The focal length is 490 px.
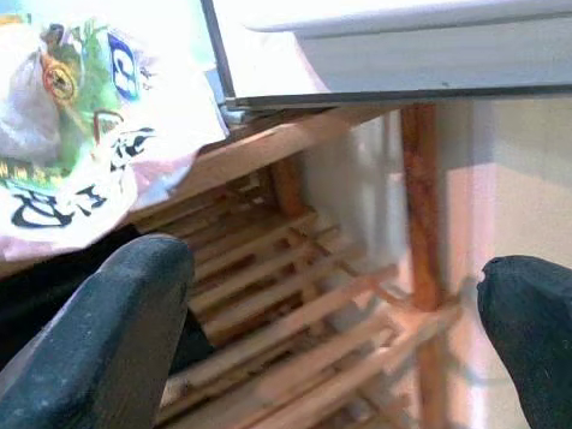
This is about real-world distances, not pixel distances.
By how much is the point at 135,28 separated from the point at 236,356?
0.251 meters

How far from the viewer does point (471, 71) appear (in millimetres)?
166

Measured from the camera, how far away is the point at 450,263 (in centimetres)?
37.0

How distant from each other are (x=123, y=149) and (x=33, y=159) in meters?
0.040

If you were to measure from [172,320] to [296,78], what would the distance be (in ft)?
0.486

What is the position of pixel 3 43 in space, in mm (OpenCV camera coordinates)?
(-117, -70, 203)

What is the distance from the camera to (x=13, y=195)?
0.182m

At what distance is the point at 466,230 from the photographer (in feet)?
1.121

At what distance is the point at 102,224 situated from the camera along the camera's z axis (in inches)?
7.28

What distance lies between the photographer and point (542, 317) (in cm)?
7.8

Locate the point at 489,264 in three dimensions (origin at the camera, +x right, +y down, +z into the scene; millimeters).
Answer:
(42, 10, 98)

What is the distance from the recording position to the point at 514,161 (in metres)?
0.327

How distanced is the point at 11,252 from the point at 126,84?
113mm

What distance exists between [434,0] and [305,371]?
0.306 m

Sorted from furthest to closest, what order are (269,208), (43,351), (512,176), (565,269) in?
(269,208)
(512,176)
(565,269)
(43,351)

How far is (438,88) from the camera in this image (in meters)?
0.179

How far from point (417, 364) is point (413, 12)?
0.386 metres

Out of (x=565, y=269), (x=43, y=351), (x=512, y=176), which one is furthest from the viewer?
(x=512, y=176)

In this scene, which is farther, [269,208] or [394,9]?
[269,208]

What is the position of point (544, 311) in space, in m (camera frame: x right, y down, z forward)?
(0.042, 0.016, 0.077)

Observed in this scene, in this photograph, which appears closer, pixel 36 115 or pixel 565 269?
pixel 565 269

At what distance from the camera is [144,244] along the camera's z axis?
9.1 cm

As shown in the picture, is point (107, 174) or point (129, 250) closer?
point (129, 250)
